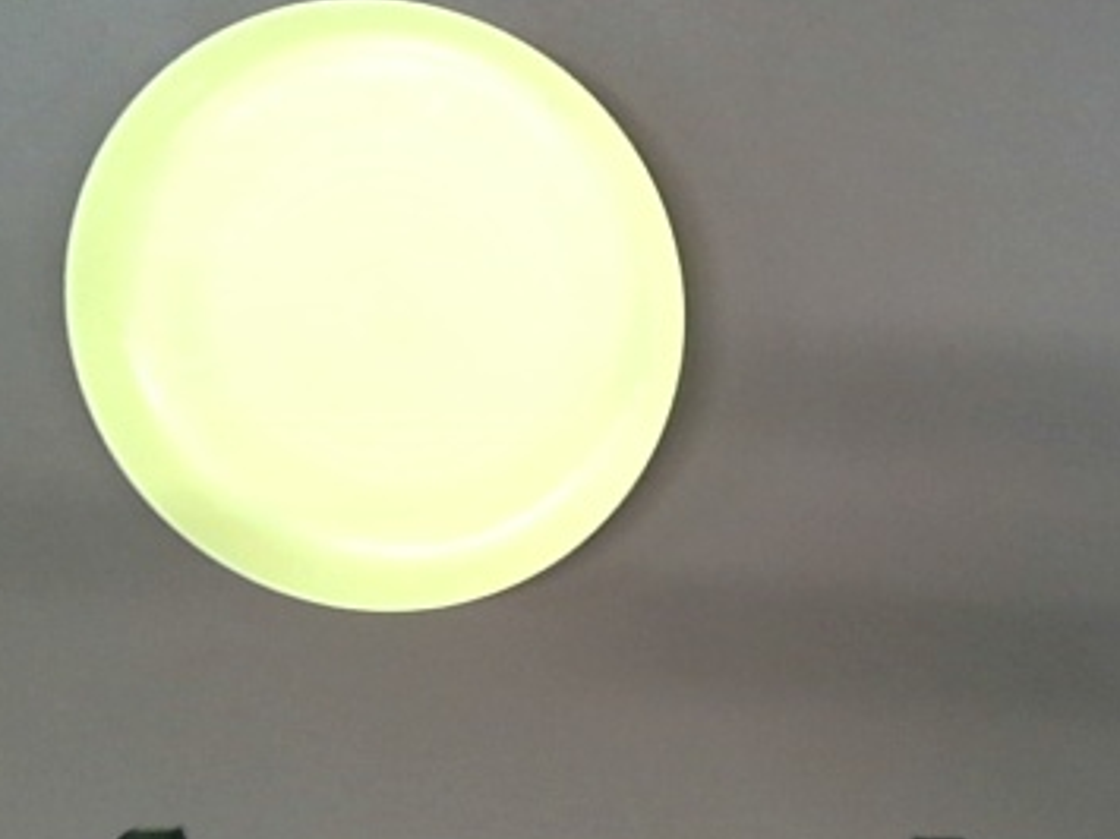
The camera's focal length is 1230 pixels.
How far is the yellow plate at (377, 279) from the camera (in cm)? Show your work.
Physical size ≈ 18.4 cm
Edge pixels: (67, 304), (683, 304)
Size in pixels = 683 - 67 = 616 px
Distance = focal length × physical size / size in pixels = 1230 × 18.4 / 616 = 36.7 cm
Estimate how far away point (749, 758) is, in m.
0.41
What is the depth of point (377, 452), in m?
0.38
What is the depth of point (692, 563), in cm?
39.5
